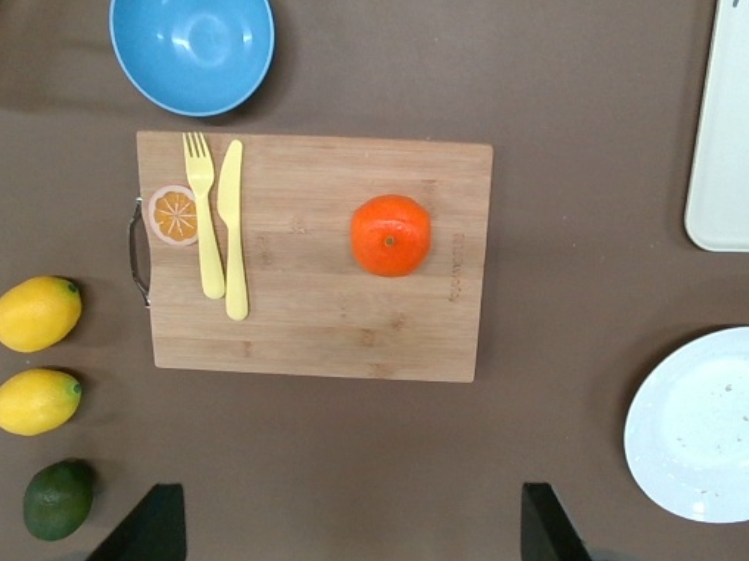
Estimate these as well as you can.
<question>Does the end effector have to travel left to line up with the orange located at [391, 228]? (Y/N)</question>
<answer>N.</answer>
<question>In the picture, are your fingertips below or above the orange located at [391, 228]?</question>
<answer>Below.</answer>
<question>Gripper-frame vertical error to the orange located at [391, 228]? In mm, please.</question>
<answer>77 mm up.</answer>
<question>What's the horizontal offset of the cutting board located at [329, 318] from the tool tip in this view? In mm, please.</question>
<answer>51 mm left.</answer>
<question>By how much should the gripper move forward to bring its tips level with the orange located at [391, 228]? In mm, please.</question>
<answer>327 mm.</answer>
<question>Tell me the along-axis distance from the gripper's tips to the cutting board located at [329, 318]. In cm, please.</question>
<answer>40.3 cm.</answer>
